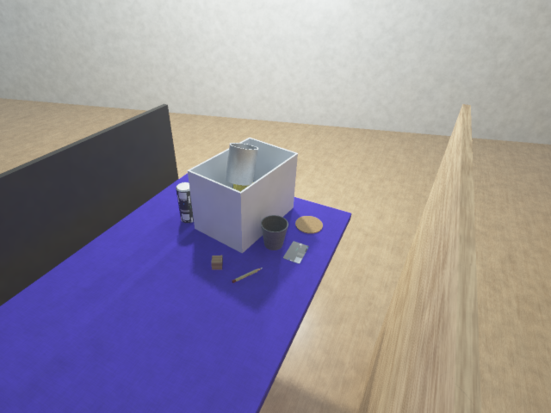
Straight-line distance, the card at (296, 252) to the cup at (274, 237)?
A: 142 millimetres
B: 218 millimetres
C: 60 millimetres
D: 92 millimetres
D: 92 millimetres
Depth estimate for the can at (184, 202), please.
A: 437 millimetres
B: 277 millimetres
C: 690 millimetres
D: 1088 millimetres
D: 1088 millimetres
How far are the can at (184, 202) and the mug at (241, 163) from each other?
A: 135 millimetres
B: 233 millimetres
B: 233 millimetres
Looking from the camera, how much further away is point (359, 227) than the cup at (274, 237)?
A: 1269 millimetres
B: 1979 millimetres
A: 1269 millimetres
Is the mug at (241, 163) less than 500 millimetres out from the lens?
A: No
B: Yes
A: No
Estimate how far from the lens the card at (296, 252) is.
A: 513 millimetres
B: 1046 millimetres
B: 1046 millimetres
